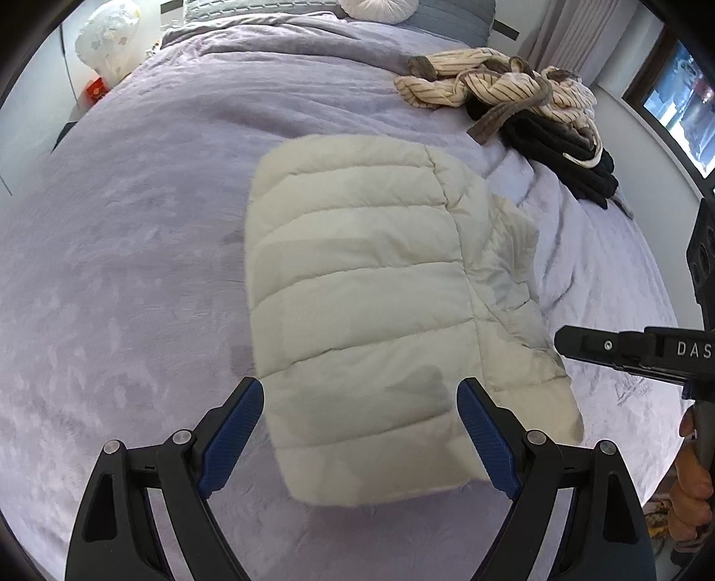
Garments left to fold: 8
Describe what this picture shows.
A wrist camera looks down past two gripper fingers at a cream padded garment lying on a bed with a greyish-purple cover, with other fabric items near the far end.
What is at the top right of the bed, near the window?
It is a pile of dark folded fabric with a cream and brown striped, knotted cloth on top.
Going by depth from the camera, is the cream quilted puffer jacket at pixel (367, 286) the nearer one relative to the spot at (553, 181)? Yes or no?
Yes.
Could you estimate how far the lilac bed cover at pixel (133, 233) is from the camera?
0.236 m.
Could you estimate how far the spot at (506, 388) is from the camera?
0.129 m.
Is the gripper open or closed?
It is open.
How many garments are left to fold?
8 garments
